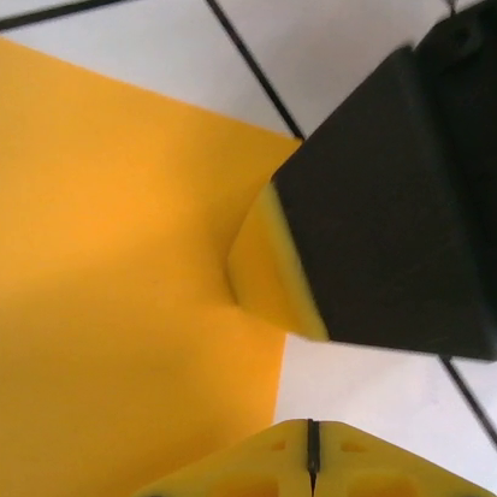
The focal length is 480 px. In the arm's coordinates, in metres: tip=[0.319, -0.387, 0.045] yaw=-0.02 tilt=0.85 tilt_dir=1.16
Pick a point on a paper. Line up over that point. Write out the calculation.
Paper: pixel (81, 294)
Going straight down, the gripper lands at: (261, 440)
Error right in the picture ~ -0.048 m
Error up in the picture ~ 0.034 m
Picture right, in the arm's axes = (cos(yaw), sin(yaw)) = (cos(-0.02), sin(-0.02)) = (1.000, -0.020)
Picture up, in the arm's axes = (-sin(yaw), cos(yaw)) = (0.020, 1.000)
Move = error right * picture right + error up * picture up = -0.048 * (1.000, -0.020) + 0.034 * (0.020, 1.000) = (-0.047, 0.035) m
Goal = tip + move = (0.319, -0.387) + (-0.047, 0.035) = (0.272, -0.352) m
Distance to move = sqrt((-0.047)**2 + 0.035**2) = 0.059 m
Lined up before the move (within 0.02 m)? 0.059 >= 0.02, so no
